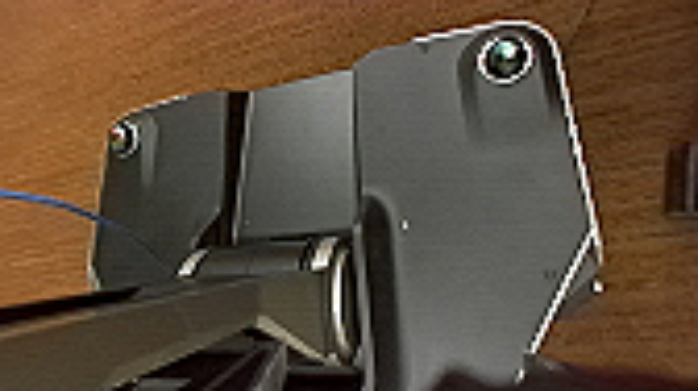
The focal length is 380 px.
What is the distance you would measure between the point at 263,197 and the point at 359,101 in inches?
7.22

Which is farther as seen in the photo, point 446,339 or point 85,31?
point 85,31

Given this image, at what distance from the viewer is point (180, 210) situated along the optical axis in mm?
523

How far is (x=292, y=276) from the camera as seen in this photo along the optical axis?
301mm

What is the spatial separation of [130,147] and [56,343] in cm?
49.1

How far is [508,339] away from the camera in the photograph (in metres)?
0.373

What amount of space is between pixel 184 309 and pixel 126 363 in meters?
0.035

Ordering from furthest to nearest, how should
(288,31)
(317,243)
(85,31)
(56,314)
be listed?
(85,31), (288,31), (317,243), (56,314)

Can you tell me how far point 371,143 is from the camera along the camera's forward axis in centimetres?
44.3

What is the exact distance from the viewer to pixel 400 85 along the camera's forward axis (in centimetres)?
44.9

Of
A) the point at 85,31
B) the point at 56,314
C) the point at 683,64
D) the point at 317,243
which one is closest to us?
the point at 56,314

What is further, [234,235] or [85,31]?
[85,31]

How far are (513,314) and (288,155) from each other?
0.335 m

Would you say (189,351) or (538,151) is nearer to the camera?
(189,351)

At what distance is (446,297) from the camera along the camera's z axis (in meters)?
0.391

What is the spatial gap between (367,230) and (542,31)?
28.9 cm

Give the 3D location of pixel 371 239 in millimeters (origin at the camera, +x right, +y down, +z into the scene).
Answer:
(26, 48, 414)

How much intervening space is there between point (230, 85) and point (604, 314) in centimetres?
79.1

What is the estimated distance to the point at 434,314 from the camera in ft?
1.285

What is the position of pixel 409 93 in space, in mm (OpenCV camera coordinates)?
(72, -120, 443)

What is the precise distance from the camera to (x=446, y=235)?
1.310 ft

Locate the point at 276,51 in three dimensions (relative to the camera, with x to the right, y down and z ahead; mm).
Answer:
(-151, -303, 792)

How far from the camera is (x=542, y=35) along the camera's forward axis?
39.9 cm
